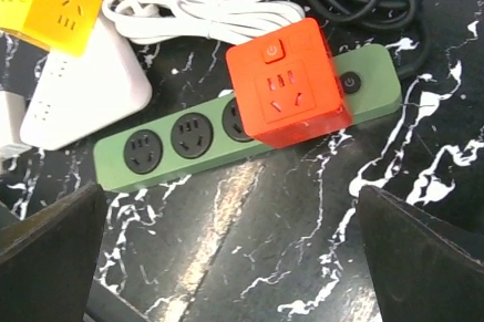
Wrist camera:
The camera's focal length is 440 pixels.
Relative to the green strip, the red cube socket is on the right in the image.
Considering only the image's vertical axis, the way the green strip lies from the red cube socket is down.
